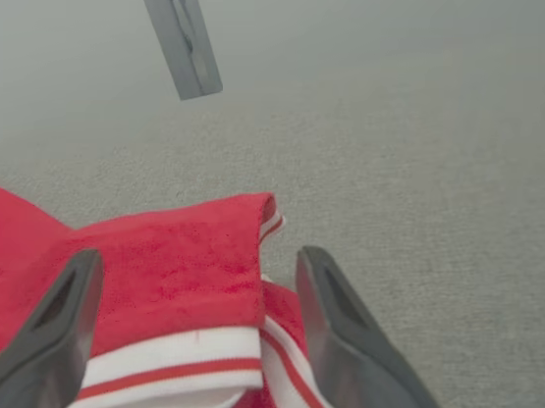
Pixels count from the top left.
Seen from the camera, the striped sleeve at 162,378 lies at a depth of 13.7 cm.
Pixel 29,354 is at a depth of 6.9 cm.
The estimated depth of pixel 388,401 from the camera is 7.4 cm.
From the viewpoint of this photo, pixel 260,323 is 14.1 cm away.
Looking at pixel 265,132 and pixel 453,388, the camera sits closer to pixel 453,388.
As far as I can tell, pixel 354,400 is 7.8 cm from the camera.
The estimated depth of pixel 502,285 from the camera is 20.9 cm.
The direct distance between pixel 502,285 and the striped sleeve at 162,378 works out to 14.4 cm.
